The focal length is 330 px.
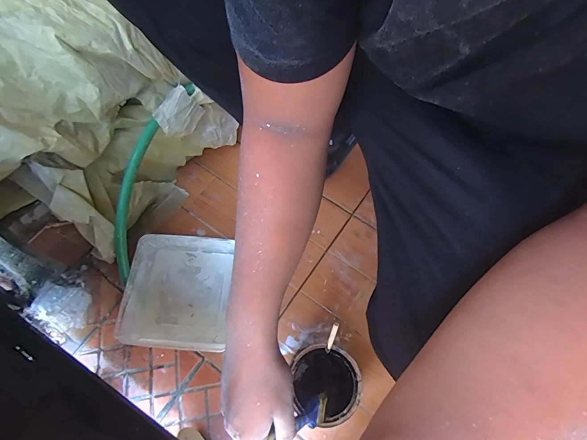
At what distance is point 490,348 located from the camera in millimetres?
176

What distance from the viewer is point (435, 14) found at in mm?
182

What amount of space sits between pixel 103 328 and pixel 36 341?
101mm

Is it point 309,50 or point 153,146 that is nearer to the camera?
point 309,50

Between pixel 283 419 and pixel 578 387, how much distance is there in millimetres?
252

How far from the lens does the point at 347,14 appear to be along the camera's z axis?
25.1 cm

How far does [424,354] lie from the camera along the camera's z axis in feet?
0.675

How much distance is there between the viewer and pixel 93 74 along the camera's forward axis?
485mm

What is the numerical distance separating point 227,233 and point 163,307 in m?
0.185

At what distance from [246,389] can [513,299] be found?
0.242 m

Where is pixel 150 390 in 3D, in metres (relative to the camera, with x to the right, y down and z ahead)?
(-0.257, 0.308, 0.596)

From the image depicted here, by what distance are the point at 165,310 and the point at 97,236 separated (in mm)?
183

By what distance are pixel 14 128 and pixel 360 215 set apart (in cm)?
60.4

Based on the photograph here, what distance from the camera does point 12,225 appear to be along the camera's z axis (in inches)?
22.07

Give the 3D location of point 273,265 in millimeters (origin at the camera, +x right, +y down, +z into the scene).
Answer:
(-20, 45, 332)

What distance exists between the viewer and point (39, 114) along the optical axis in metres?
0.492

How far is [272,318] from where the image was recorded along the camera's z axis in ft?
1.089

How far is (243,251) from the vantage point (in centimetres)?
34.1

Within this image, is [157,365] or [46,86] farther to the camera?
[157,365]

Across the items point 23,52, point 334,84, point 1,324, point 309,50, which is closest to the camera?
point 309,50

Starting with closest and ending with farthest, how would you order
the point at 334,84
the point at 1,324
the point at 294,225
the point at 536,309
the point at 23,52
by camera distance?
the point at 536,309 → the point at 334,84 → the point at 294,225 → the point at 23,52 → the point at 1,324

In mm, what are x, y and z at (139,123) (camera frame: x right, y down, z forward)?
(-281, -177, 606)

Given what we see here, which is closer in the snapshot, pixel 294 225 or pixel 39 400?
pixel 294 225
